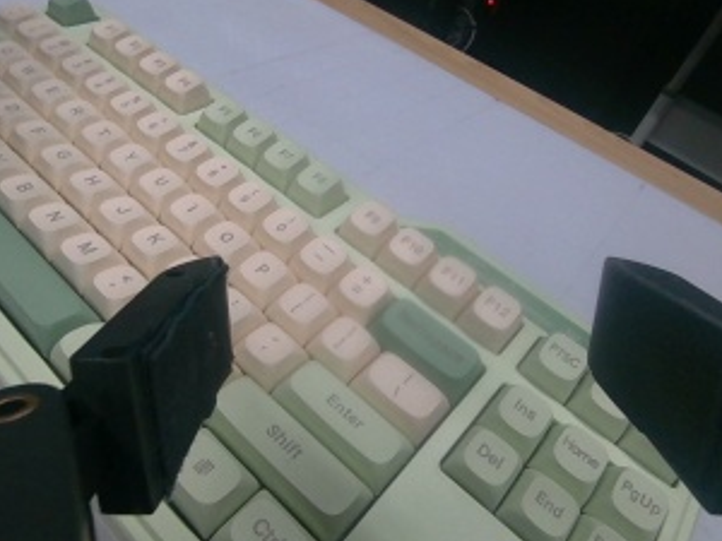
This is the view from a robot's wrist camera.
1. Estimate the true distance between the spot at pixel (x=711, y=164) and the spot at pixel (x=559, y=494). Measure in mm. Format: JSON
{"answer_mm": 1566}
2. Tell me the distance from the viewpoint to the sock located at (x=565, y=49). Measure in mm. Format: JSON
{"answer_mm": null}
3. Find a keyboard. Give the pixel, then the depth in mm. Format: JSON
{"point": [99, 191], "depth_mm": 187}
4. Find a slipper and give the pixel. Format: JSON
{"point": null}
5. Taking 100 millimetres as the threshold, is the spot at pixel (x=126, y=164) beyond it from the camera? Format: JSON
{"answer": true}
